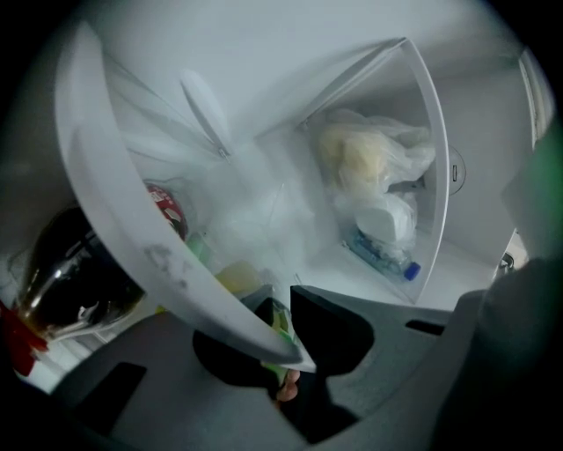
- Where along the depth axis is the bag seen at 370,158, counting from the camera?
(A) 90 mm
(B) 184 mm
- B
- Where along the depth axis is point 279,223, counting from the camera?
(A) 202 mm
(B) 364 mm
- B
- Where along the depth axis is point 294,264, counting from the camera?
(A) 929 mm
(B) 423 mm
- B
- Where along the depth axis is point 229,147, counting from the camera?
(A) 135 mm
(B) 235 mm
- B
- Where along the depth axis is point 368,144, counting from the camera?
(A) 22 mm
(B) 176 mm
(C) 87 mm
(D) 43 mm
- B
- Where along the depth axis is point 339,263, counting from the camera?
(A) 229 mm
(B) 389 mm
(C) 662 mm
- B
- how far is it point 171,133 to point 229,147
(A) 162 mm
(B) 109 mm
- A
